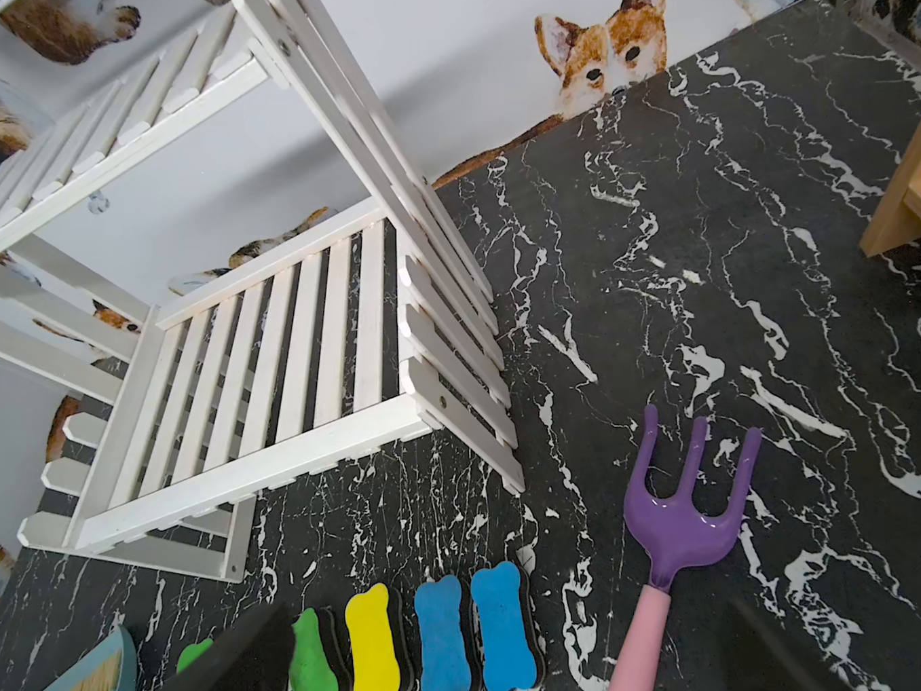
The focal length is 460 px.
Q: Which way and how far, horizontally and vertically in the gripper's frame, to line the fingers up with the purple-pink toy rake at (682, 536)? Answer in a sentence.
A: Go 11.0 centimetres to the right and 13.2 centimetres down.
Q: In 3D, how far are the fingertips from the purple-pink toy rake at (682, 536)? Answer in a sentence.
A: The gap is 22.9 centimetres.
